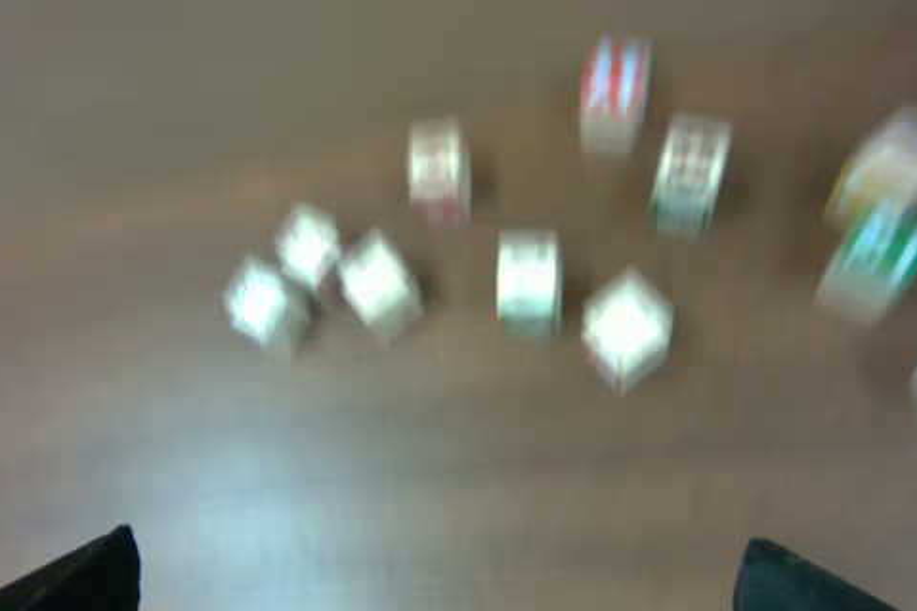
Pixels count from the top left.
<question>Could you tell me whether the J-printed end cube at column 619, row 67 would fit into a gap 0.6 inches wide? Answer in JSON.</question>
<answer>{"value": false}</answer>
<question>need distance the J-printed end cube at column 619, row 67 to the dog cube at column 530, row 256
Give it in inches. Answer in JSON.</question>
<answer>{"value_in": 5.0}</answer>
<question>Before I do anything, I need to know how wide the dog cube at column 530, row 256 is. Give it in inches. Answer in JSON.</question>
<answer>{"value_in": 1.2}</answer>
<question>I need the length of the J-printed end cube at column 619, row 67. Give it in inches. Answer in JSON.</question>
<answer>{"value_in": 2.6}</answer>
